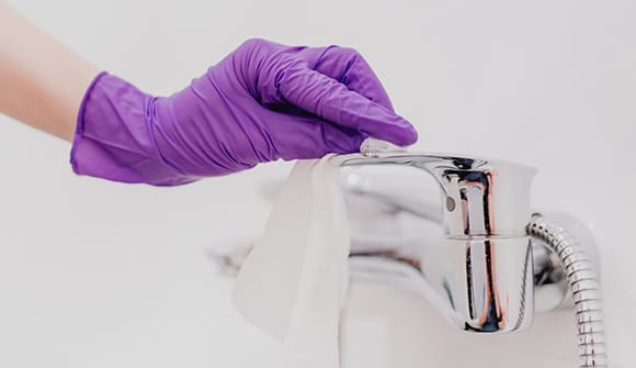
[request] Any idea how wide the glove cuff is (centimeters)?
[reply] 7.1 cm
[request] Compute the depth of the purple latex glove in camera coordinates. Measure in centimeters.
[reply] 69.3 cm
